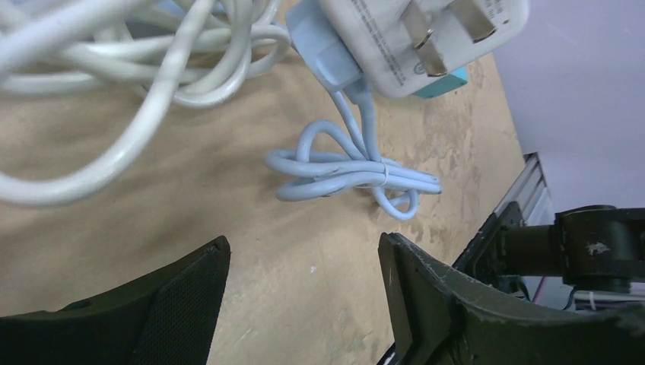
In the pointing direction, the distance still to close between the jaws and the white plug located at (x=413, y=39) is 2.9 centimetres.
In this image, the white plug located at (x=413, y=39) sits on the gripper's right.
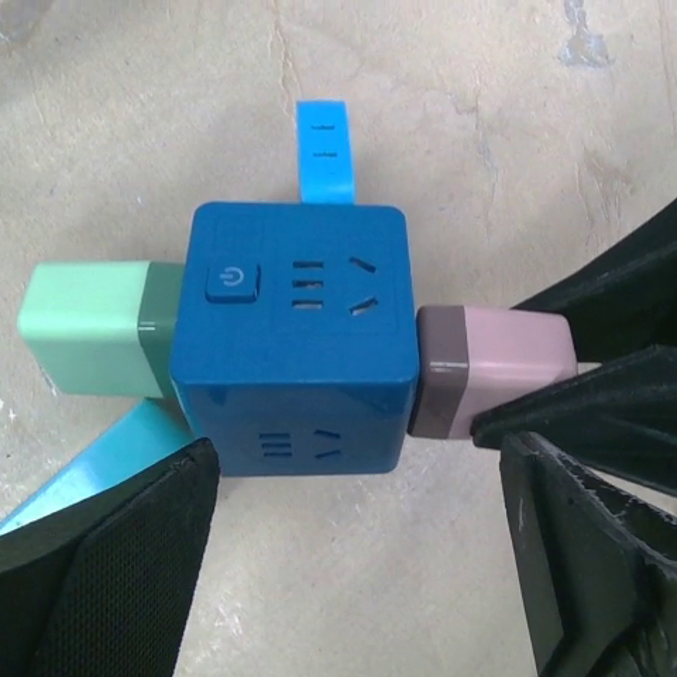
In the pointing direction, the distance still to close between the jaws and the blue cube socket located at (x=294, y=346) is 1.5 centimetres.
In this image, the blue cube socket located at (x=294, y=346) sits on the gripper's left.
